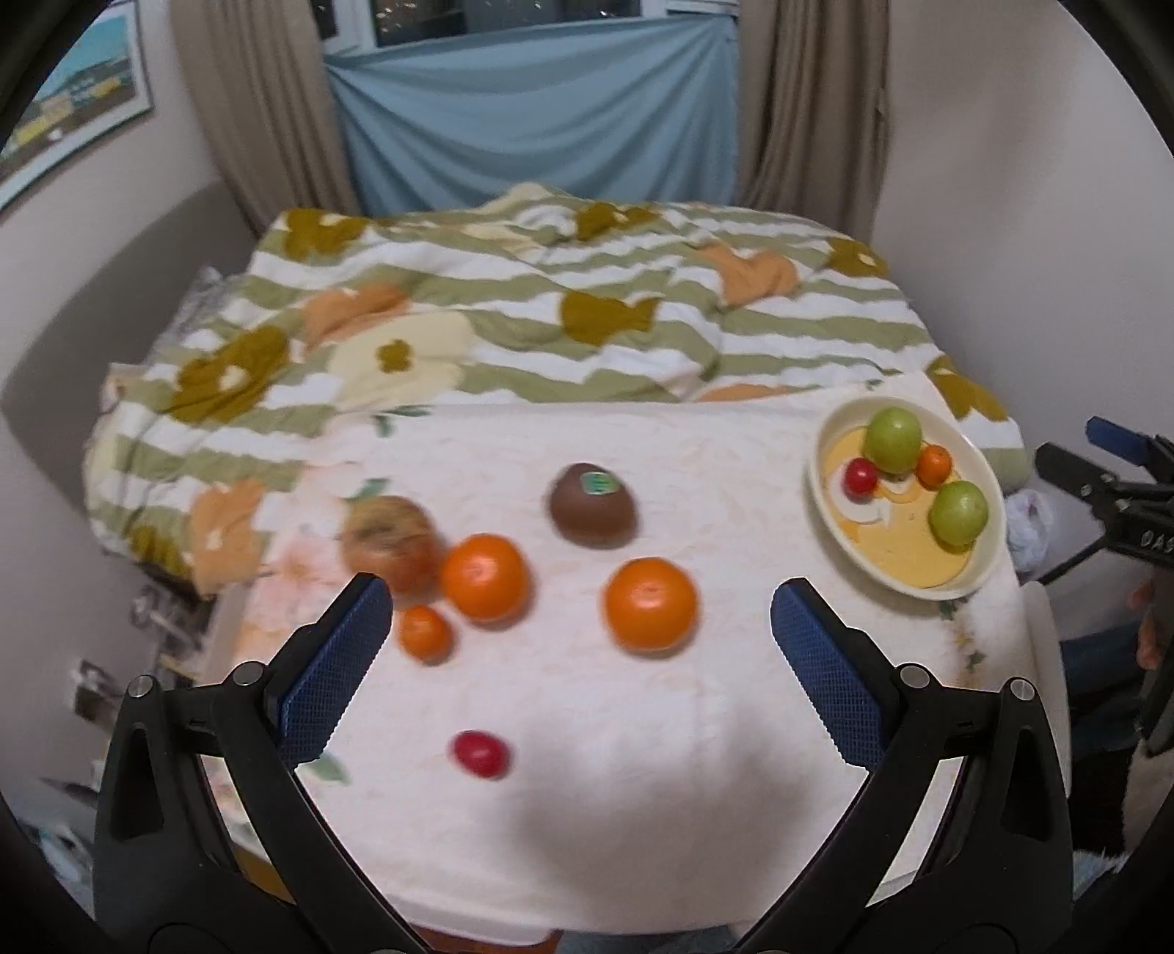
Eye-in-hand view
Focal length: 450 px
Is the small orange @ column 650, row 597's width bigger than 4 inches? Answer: no
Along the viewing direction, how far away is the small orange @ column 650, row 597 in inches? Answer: about 9.5 inches
